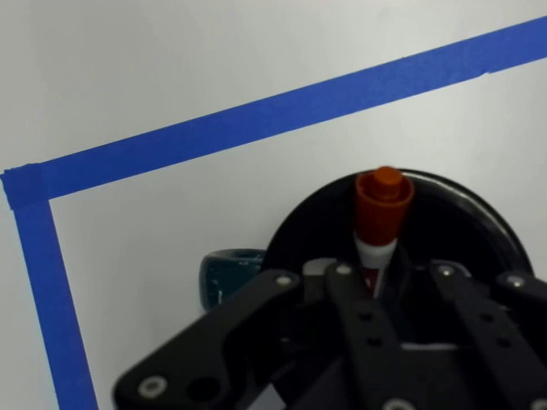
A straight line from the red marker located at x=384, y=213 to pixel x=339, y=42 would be 15 cm long.
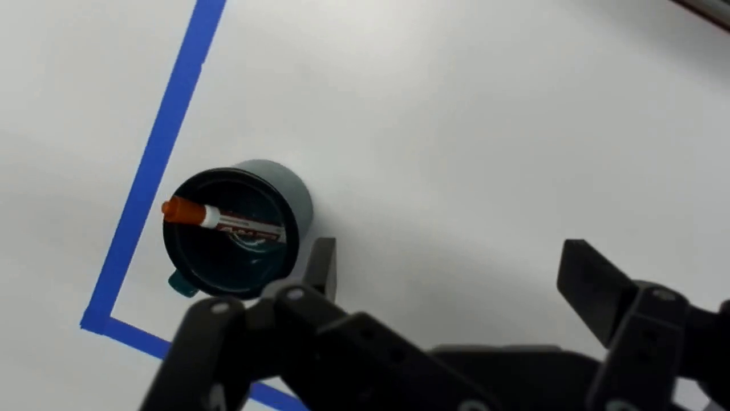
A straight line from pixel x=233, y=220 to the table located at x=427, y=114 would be 19 cm long.
